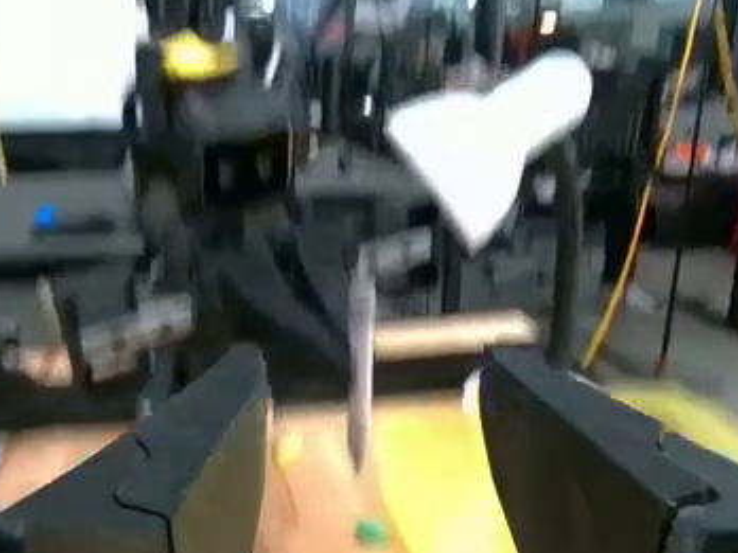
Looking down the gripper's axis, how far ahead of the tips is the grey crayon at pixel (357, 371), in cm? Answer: 12.7 centimeters
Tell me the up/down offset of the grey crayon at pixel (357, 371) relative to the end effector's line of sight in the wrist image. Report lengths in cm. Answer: down by 7.4 centimeters
